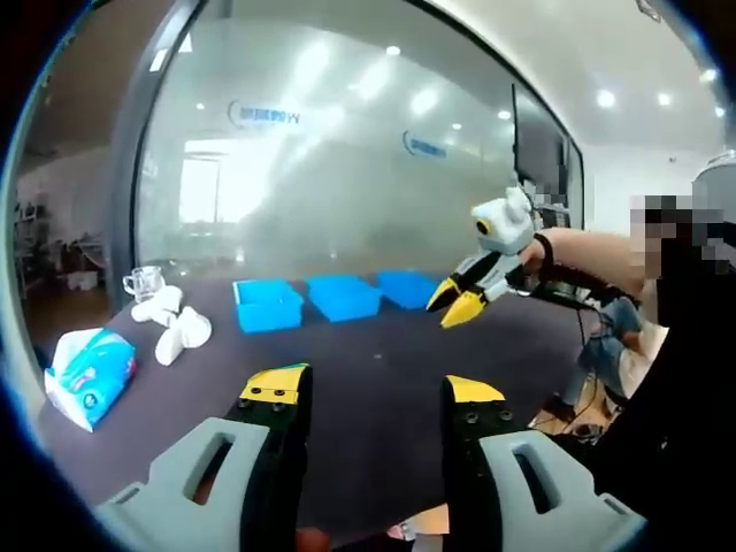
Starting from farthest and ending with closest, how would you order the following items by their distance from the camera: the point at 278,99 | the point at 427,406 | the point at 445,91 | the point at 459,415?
the point at 445,91 → the point at 278,99 → the point at 427,406 → the point at 459,415

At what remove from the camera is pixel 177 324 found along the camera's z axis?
0.271 meters

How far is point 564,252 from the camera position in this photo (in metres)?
0.286

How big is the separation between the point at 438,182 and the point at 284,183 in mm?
644

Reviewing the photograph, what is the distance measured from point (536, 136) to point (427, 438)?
1.072 metres

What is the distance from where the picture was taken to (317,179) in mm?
734

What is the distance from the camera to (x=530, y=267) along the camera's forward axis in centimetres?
30.7

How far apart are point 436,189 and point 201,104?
3.147 feet

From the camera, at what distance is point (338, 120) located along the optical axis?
0.720 metres

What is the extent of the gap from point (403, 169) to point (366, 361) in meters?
0.767

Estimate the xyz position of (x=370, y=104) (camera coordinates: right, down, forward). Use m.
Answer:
(-0.016, -0.597, 0.764)

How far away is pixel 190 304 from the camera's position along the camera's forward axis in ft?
1.433

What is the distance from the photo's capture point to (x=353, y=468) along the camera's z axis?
146 millimetres

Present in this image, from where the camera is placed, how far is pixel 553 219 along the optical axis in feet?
4.029

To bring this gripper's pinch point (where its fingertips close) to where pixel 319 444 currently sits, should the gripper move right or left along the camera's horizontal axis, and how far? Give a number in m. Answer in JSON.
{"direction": "left", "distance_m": 0.047}

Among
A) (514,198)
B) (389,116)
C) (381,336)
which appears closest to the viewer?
(514,198)

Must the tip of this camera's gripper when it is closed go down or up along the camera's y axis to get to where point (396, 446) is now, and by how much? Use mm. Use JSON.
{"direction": "down", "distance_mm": 112}

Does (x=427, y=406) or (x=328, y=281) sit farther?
(x=328, y=281)

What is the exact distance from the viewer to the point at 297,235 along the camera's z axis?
73.7 cm

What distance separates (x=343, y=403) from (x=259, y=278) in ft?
1.902

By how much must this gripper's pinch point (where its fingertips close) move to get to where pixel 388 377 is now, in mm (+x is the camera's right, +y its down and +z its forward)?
(19, 92, 162)

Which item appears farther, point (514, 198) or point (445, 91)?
point (445, 91)

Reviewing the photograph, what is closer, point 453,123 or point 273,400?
point 273,400

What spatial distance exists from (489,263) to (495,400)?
280mm

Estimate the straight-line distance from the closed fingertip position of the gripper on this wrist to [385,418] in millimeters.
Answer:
138

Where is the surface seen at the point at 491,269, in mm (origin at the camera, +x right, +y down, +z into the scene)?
(168, 6, 324)

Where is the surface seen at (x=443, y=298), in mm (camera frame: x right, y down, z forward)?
(97, 47, 335)
